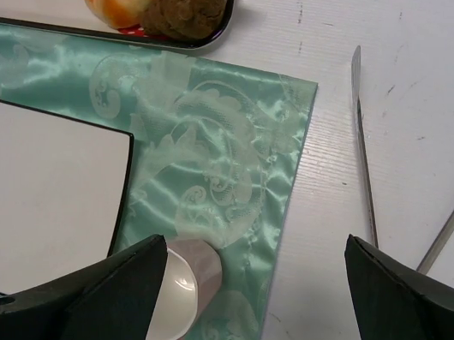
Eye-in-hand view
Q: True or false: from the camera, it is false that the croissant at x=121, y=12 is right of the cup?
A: true
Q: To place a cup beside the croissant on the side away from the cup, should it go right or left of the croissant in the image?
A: left
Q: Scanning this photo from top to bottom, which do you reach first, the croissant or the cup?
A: the croissant
